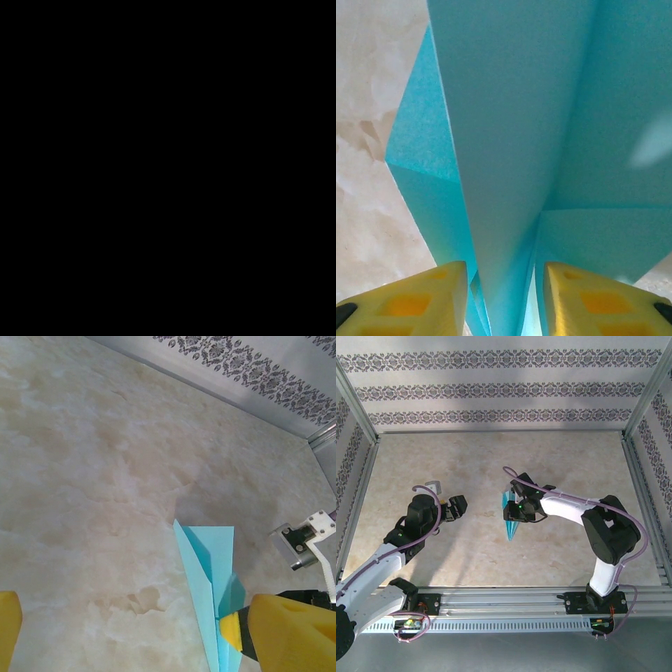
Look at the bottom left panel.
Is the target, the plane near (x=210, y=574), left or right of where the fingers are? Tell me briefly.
right
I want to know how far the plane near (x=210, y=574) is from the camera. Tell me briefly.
It's roughly 29.2 centimeters from the lens.
